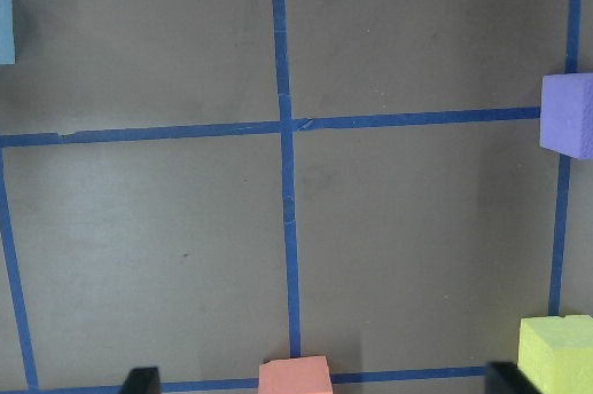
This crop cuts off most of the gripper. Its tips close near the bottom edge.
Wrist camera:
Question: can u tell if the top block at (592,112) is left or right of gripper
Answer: right

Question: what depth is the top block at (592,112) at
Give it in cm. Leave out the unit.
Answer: 37.9

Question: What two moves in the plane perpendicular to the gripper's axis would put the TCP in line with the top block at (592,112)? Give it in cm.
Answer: 21.0 right; 8.4 up

